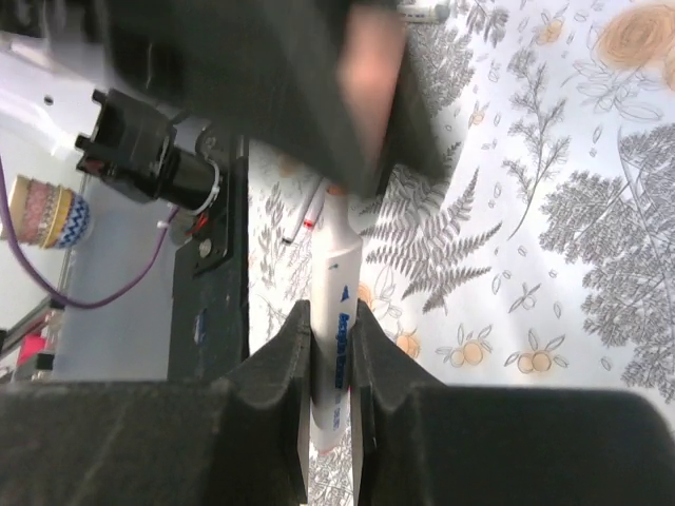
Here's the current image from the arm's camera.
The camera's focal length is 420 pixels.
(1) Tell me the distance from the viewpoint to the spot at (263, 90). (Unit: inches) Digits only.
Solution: 3.2
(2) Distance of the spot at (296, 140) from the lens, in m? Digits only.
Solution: 0.078
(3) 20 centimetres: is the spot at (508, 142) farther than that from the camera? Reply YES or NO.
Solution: YES
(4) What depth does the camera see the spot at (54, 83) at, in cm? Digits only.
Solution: 34.5
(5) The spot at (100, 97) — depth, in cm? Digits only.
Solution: 36.5
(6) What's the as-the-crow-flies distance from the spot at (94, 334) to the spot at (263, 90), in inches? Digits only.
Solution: 25.8
